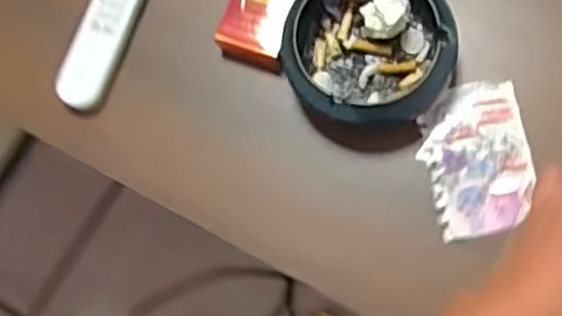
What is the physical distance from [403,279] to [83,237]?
72.5 cm

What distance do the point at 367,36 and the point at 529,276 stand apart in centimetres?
27.3

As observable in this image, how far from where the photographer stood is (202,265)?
1.428 metres

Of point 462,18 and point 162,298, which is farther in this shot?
point 162,298

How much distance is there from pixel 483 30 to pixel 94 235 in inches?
31.83

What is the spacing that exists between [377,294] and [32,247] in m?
0.708

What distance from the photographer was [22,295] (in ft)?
4.097

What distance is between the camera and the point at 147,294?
1400mm

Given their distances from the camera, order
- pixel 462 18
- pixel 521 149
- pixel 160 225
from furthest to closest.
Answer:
pixel 160 225 → pixel 462 18 → pixel 521 149

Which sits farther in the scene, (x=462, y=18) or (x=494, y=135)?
(x=462, y=18)

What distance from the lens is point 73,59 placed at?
635 mm

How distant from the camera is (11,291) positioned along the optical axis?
4.033ft

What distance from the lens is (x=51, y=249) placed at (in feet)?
4.096

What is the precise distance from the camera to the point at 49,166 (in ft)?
3.816

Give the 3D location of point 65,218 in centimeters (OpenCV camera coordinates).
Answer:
(-33.0, 9.6, 123.8)

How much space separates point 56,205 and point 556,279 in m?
0.967

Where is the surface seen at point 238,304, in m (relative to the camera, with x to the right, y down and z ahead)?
(-0.071, 0.262, 1.333)

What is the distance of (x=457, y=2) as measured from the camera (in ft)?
2.334

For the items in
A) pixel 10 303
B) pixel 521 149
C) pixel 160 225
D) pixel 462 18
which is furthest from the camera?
pixel 160 225

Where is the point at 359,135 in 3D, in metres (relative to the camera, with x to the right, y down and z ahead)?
(0.065, -0.019, 0.599)

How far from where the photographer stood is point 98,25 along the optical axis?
63.4 centimetres

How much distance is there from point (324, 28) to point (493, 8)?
0.727ft

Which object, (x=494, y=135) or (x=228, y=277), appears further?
(x=228, y=277)
